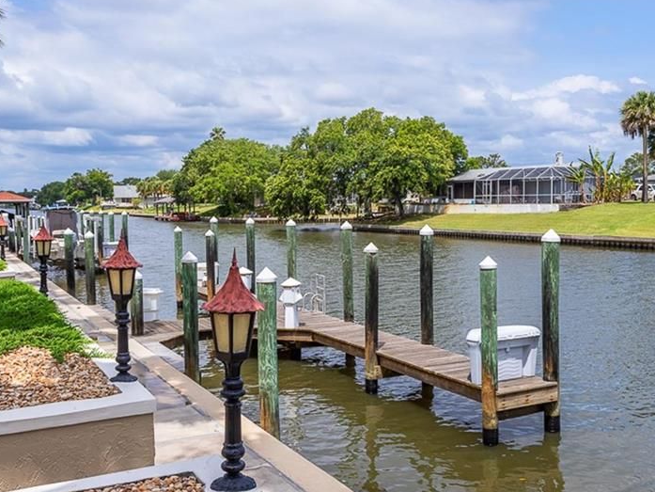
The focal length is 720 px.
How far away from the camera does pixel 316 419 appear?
12.5 metres

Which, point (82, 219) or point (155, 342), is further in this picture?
point (82, 219)

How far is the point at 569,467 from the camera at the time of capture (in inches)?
388

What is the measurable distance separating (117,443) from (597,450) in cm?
705

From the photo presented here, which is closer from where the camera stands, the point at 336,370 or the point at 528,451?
the point at 528,451

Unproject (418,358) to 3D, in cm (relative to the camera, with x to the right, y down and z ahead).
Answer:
(159, 197, 1256)

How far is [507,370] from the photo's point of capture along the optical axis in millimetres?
11135

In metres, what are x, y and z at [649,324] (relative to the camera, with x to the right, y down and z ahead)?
(9.01, 2.18, 19.88)

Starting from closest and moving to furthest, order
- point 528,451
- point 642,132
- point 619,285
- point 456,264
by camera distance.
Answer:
point 528,451, point 619,285, point 456,264, point 642,132

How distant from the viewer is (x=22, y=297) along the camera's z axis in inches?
587

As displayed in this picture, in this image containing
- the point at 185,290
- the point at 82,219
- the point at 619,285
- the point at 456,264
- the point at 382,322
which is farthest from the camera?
the point at 82,219

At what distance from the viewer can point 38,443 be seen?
645 centimetres

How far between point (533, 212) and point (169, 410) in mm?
54896

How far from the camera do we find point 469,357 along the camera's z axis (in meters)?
11.3

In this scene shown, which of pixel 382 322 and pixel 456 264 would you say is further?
pixel 456 264

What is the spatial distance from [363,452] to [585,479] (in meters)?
3.19

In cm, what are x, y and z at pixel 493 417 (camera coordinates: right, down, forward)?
(243, 250, 1046)

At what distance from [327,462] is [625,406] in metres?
5.56

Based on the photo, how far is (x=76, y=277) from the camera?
1350 inches

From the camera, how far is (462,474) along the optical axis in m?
9.73

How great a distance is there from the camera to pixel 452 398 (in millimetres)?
13245

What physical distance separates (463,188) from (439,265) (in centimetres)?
4220

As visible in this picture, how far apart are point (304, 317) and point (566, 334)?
700 centimetres
